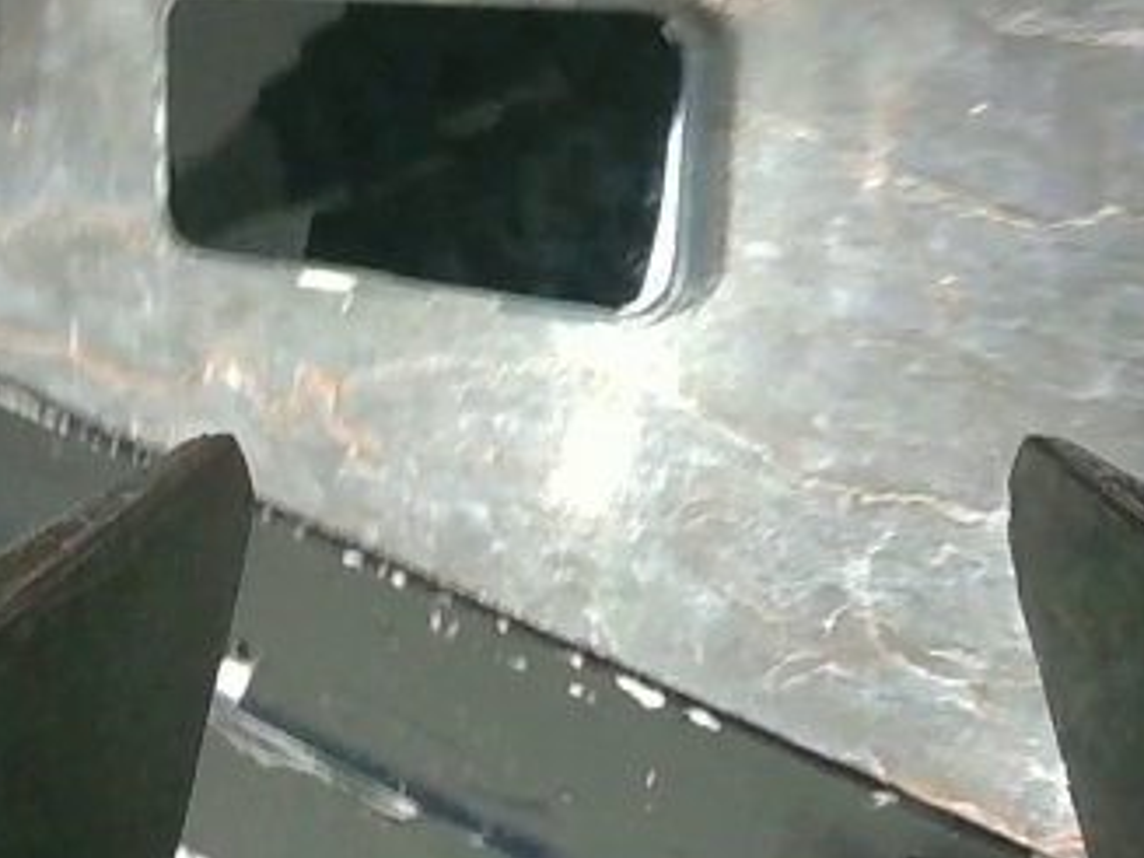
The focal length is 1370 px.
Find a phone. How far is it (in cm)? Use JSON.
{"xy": [516, 141], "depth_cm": 32.0}
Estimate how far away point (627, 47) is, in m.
0.306
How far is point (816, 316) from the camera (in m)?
0.310
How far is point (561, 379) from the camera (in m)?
0.337
